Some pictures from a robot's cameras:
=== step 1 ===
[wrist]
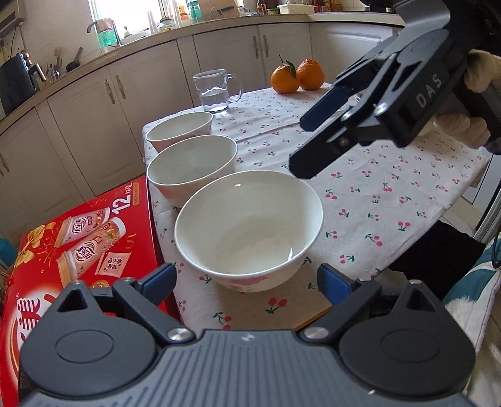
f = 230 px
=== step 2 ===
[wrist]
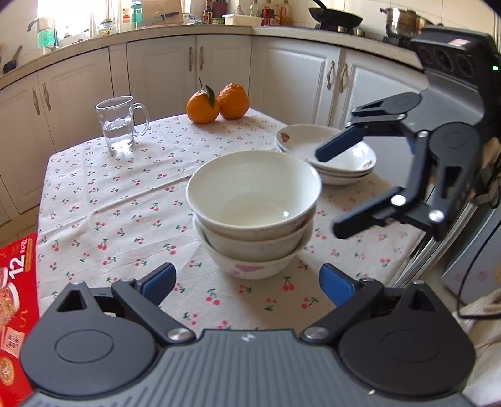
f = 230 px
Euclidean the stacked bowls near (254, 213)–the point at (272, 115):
1.238 m
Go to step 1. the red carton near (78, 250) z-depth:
0.281 m
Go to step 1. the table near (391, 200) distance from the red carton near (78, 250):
0.427 m
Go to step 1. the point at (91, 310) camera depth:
0.061 m
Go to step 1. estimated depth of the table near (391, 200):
0.228 m
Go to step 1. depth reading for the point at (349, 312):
0.068 m
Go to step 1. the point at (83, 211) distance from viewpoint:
0.349 m
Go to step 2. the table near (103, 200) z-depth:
0.295 m
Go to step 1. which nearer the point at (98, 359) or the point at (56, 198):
the point at (98, 359)
